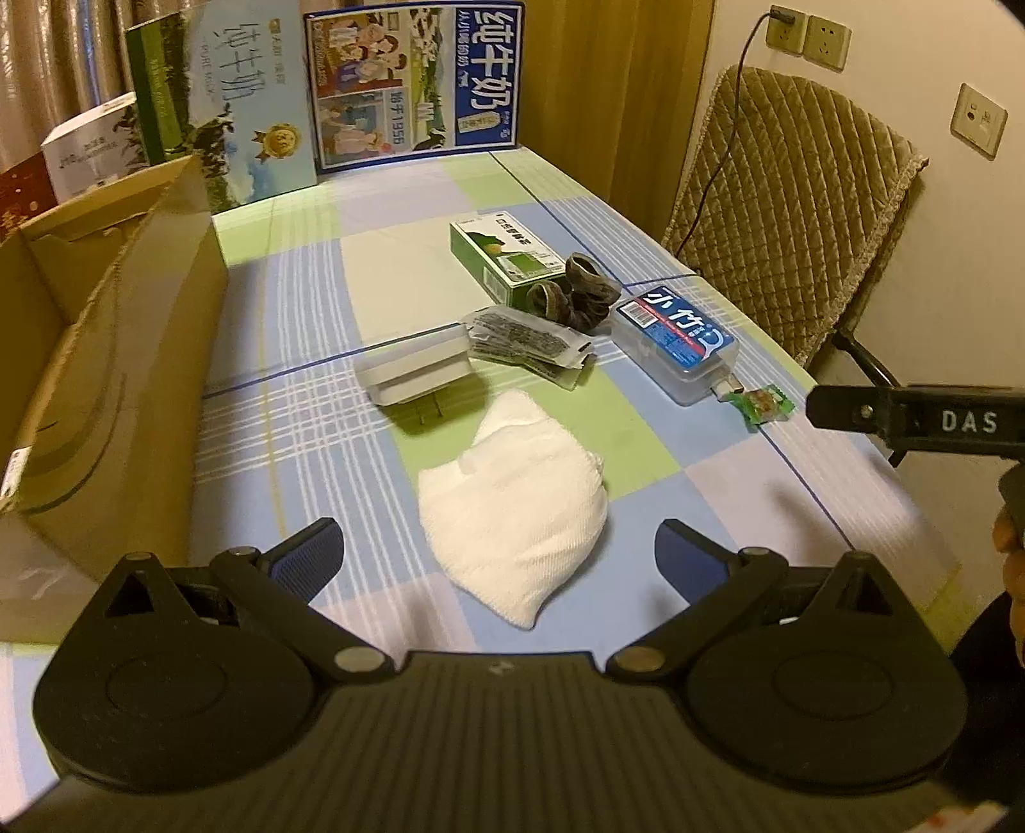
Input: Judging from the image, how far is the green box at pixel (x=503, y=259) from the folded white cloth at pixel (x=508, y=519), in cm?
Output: about 22.2cm
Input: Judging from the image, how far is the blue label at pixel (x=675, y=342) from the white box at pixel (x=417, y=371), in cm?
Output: about 16.6cm
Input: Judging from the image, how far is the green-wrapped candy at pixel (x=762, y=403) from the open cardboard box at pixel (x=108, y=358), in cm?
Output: about 38.2cm
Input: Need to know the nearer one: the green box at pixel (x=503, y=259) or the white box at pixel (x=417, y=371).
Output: the white box
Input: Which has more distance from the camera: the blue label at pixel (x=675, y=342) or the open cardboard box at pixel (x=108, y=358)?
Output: the blue label
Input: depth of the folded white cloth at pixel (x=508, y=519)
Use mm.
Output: about 211mm
